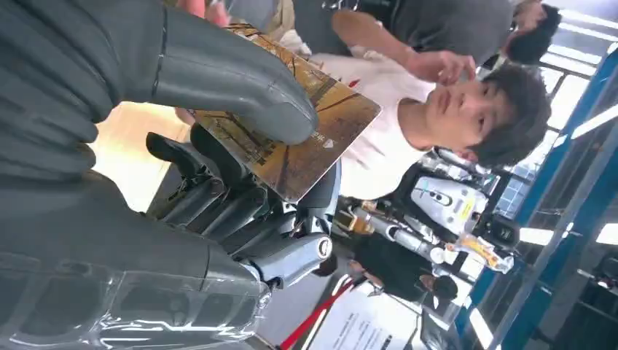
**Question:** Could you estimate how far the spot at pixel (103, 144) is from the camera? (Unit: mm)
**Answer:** 470

